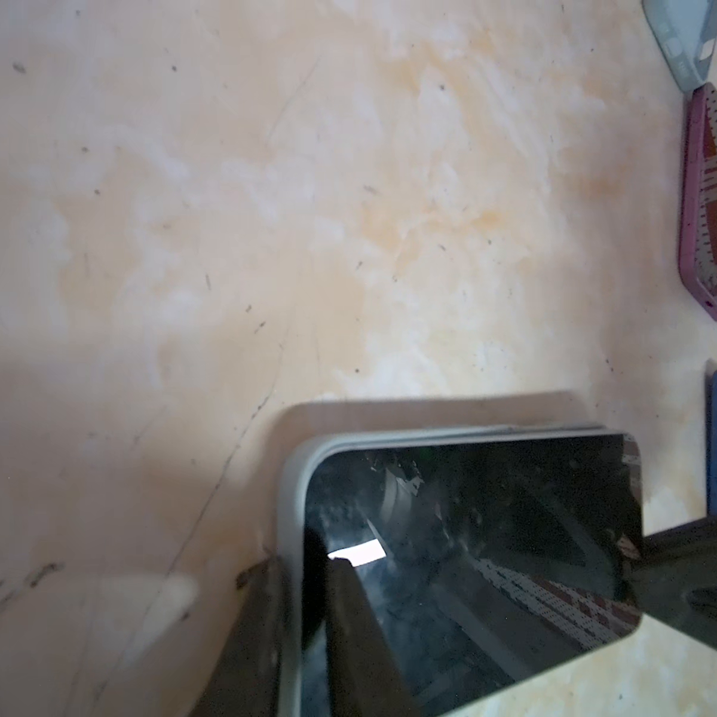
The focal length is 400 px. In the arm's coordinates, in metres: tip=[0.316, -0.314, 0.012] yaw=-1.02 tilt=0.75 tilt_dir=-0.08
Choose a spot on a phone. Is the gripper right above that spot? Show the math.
Phone: at (716, 143)
Where the gripper would land: (301, 588)
Error right in the image ≈ 0.321 m
Error up in the image ≈ 0.205 m
Image right, in the arm's axes = (cos(yaw), sin(yaw)) = (cos(-1.02), sin(-1.02)) = (0.523, -0.852)
Image up, in the arm's axes = (-sin(yaw), cos(yaw)) = (0.852, 0.523)
Move = error right * image right + error up * image up = 0.321 * (0.523, -0.852) + 0.205 * (0.852, 0.523) = (0.343, -0.166) m
New position = tip + move = (0.316, -0.314) + (0.343, -0.166) = (0.659, -0.480) m
Length of the move = sqrt(0.343^2 + (-0.166)^2) = 0.381 m
Lined up (within 0.02 m)? 0.381 >= 0.02, so no
